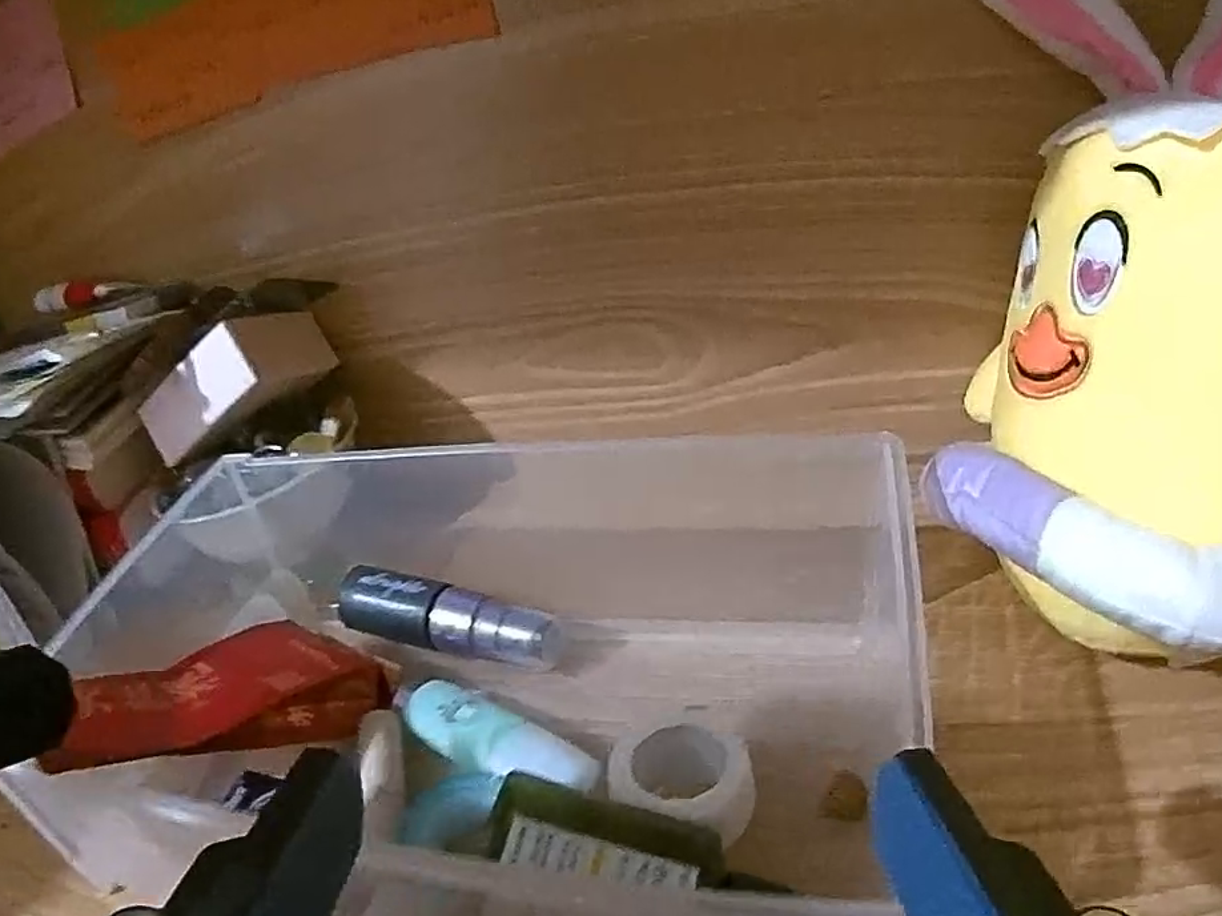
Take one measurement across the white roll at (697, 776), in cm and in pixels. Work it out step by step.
True span ≈ 4.2 cm
Edges: (615, 742), (756, 801)
Apparent span = √((756 − 615)² + (801 − 742)²) = 153 px
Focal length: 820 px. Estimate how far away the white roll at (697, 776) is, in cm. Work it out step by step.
Depth = focal length × true span / apparent span = 820 × 4.2 / 153 = 22.5 cm
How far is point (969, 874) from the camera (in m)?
0.082
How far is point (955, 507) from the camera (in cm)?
22.4
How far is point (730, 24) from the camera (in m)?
0.266
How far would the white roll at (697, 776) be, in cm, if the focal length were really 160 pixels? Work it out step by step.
Depth = focal length × true span / apparent span = 160 × 4.2 / 153 = 4.4 cm
